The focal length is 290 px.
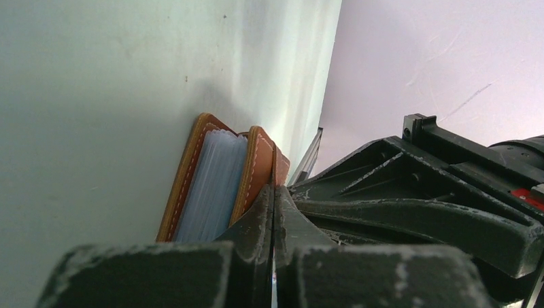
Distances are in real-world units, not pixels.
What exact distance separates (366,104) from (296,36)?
0.423 meters

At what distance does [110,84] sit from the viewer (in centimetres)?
7.5

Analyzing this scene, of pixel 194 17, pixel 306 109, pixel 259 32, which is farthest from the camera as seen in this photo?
pixel 306 109

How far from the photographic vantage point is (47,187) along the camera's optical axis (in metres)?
0.064

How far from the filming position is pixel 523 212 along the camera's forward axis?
4.37 inches

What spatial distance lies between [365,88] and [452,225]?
0.540 meters

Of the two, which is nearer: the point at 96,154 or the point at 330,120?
the point at 96,154

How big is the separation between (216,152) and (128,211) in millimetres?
38

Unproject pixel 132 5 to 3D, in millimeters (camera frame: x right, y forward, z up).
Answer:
(-36, 75, 38)

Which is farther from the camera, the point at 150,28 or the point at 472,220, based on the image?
the point at 472,220

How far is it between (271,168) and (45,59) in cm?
9.6

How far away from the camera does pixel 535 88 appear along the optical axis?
52.7cm

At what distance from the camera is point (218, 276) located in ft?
0.105

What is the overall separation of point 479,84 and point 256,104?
0.556 m

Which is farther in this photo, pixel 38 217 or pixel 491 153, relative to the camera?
pixel 491 153

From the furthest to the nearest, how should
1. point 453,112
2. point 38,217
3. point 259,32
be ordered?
point 453,112 → point 259,32 → point 38,217

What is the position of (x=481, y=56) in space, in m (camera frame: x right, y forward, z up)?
(0.391, 0.536, 0.182)

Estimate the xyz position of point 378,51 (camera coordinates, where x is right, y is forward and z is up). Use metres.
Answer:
(0.216, 0.587, 0.208)

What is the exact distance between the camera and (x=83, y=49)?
6.5 centimetres

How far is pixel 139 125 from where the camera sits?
8.8cm

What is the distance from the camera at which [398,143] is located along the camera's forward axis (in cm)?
17.4

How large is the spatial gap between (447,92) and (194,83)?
605 millimetres

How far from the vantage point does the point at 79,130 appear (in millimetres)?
69
